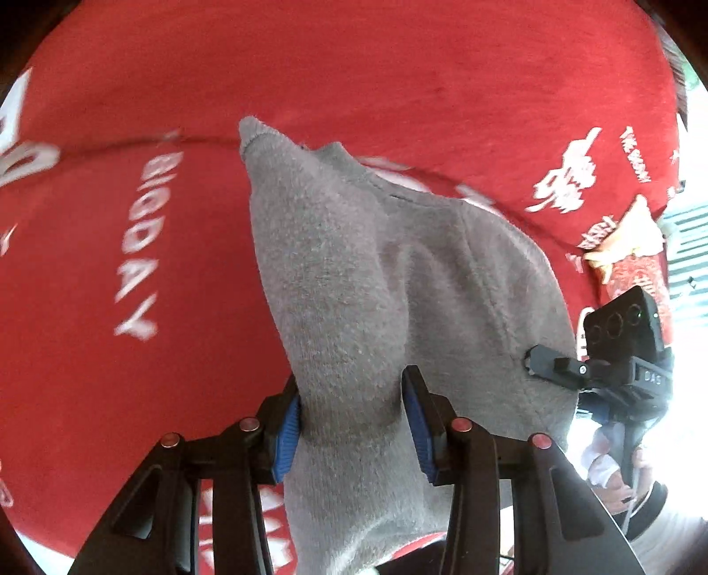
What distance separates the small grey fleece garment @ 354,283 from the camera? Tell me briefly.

12 cm, roughly.

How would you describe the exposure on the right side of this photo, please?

Very bright and overexposed.

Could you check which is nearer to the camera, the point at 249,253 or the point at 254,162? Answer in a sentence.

The closer one is the point at 254,162.

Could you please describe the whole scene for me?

A grey piece of fabric, which looks like a garment, hangs near a black two-jawed gripper at the bottom of the view. Behind it is a large red cloth printed with white lettering and characters. On the right, a hand is holding another black gripper device that is also touching the grey fabric.

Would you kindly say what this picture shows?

It shows a grey cloth item being handled with black grippers in front of a red fabric with white printing.

